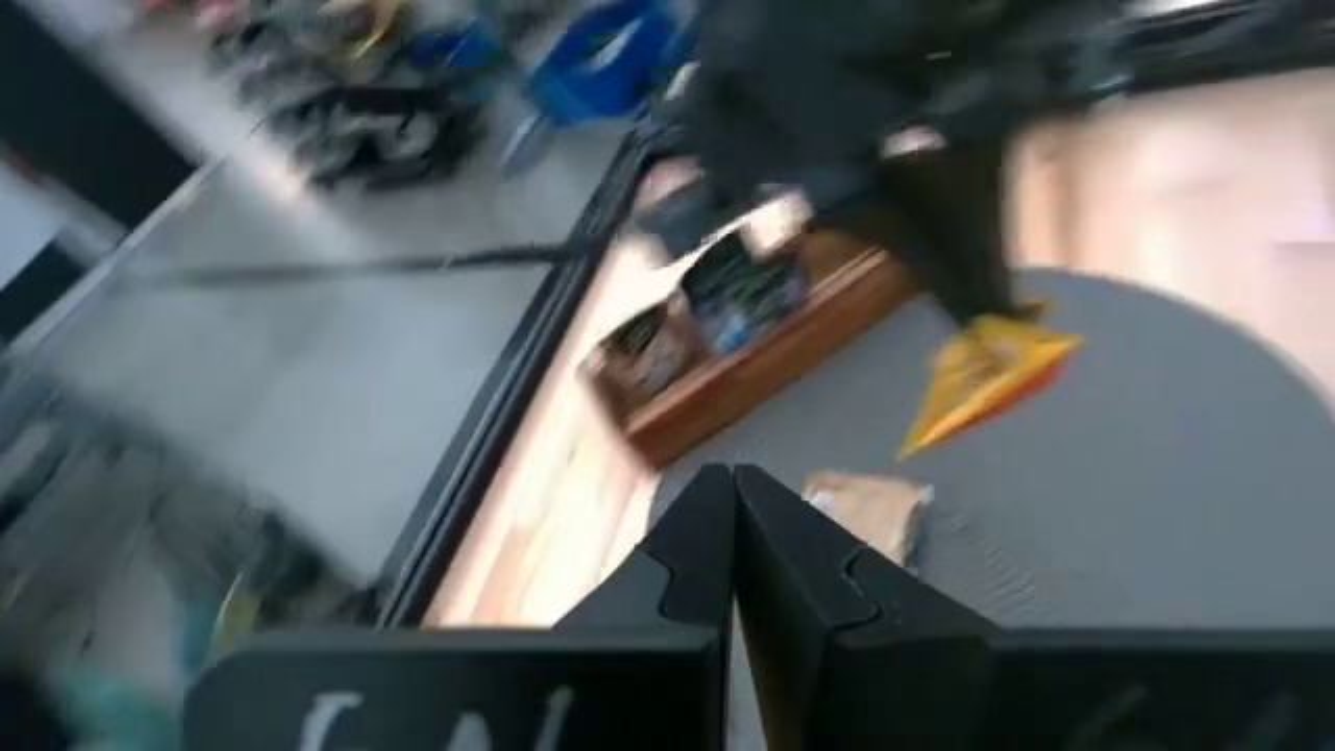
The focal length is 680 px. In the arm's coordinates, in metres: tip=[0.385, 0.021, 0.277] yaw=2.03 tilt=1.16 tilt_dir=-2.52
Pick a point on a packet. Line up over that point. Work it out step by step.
Packet: at (981, 376)
Spot straight below the gripper: below the picture
Error right in the picture ~ 0.056 m
Error up in the picture ~ 0.073 m
Picture right, in the arm's axes = (cos(yaw), sin(yaw)) = (cos(2.03), sin(2.03)) = (-0.443, 0.896)
Picture up, in the arm's axes = (-sin(yaw), cos(yaw)) = (-0.896, -0.443)
Move = error right * picture right + error up * picture up = 0.056 * (-0.443, 0.896) + 0.073 * (-0.896, -0.443) = (-0.090, 0.018) m
Target = tip + move = (0.385, 0.021) + (-0.090, 0.018) = (0.295, 0.039) m
Distance to move = sqrt((-0.090)**2 + 0.018**2) = 0.092 m
Lined up before the move (within 0.02 m)? 0.092 >= 0.02, so no
